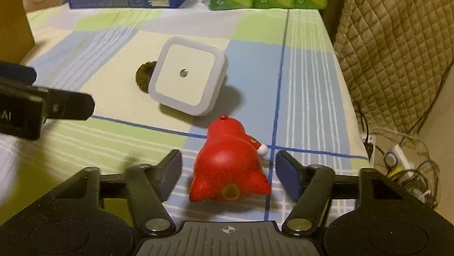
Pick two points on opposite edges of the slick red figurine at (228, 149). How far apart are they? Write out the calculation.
Actual span ≈ 5.3 cm
Edges: (228, 117), (230, 201)
Span in pixels = √((230 - 228)² + (201 - 117)²) = 84 px
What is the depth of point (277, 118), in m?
0.228
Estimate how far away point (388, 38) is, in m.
0.484
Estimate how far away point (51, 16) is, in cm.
42.1
